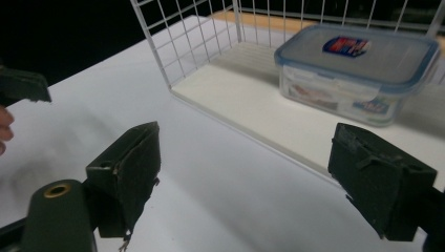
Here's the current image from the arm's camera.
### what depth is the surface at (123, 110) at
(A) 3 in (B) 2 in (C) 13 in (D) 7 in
(C)

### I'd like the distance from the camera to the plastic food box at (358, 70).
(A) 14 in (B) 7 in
(B)

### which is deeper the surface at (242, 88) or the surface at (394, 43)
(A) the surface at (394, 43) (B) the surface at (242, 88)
(B)

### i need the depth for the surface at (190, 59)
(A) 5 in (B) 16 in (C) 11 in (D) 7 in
(B)

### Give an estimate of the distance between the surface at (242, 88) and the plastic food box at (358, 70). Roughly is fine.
5 in

